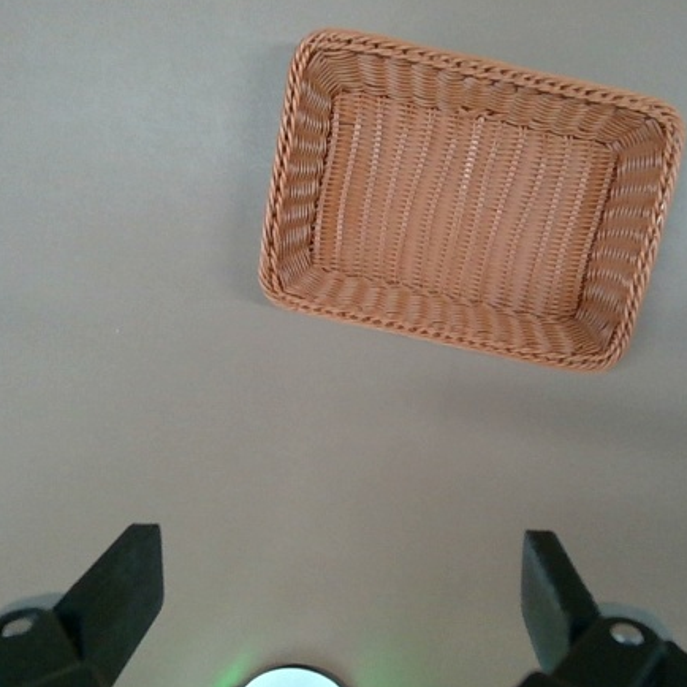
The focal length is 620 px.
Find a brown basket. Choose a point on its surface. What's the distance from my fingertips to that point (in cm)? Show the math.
Where the fingertips would meet: pixel (343, 563), depth ≈ 16.4 cm
Brown basket: pixel (466, 201), depth ≈ 59.8 cm
Ahead = object depth − fingertip depth = 59.8 − 16.4 = 43.4 cm
Right of the fingertips ≈ 9.2 cm
Down from the fingertips ≈ -18.8 cm
Total distance = √(ahead² + right² + down²) = √(43.4² + 9.2² + (-18.8)²) = 48.2 cm
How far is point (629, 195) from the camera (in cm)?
56.7
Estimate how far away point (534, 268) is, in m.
0.609
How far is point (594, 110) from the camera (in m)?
0.538
